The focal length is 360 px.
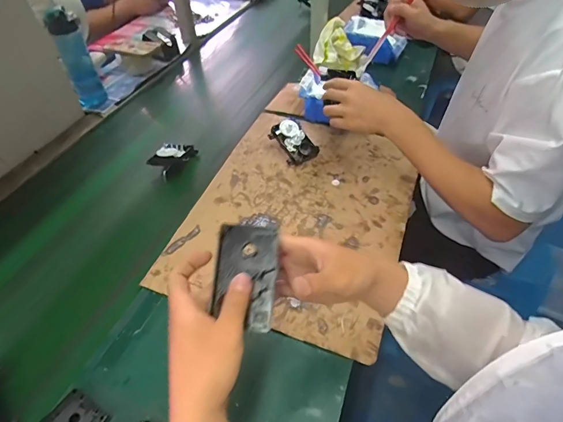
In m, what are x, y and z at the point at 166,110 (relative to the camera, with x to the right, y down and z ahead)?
(-0.391, -0.342, 1.230)

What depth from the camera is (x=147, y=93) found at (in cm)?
116.4

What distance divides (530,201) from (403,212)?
0.654 ft

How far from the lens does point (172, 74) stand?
1.21m

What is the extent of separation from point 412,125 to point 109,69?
1.00 metres

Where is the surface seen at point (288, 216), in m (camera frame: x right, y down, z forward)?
(0.012, 0.010, 0.666)

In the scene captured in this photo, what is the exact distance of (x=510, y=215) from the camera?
22.15 inches

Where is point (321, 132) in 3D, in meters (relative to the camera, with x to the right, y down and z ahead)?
(0.094, -0.183, 0.843)

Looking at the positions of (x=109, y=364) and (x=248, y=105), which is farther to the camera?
(x=248, y=105)

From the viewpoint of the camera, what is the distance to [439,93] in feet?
5.42

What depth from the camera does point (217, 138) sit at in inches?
54.27

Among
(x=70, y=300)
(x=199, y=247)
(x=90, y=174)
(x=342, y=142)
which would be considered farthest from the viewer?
(x=90, y=174)

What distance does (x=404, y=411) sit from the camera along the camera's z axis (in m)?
1.04

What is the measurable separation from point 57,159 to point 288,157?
552 mm

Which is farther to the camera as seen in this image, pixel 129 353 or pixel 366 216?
pixel 366 216

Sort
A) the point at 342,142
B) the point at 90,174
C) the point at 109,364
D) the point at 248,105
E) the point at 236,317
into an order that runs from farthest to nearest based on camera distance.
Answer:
the point at 248,105 > the point at 90,174 > the point at 342,142 > the point at 109,364 > the point at 236,317

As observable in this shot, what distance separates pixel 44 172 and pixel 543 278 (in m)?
1.85

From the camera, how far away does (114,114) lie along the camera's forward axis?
1.02 meters

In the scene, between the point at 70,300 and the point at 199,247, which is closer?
the point at 199,247

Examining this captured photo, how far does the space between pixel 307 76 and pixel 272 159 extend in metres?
0.26

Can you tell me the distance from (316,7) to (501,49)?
23.83 inches

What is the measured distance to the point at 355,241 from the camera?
62.4cm

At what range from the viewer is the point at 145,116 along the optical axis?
1.13 metres
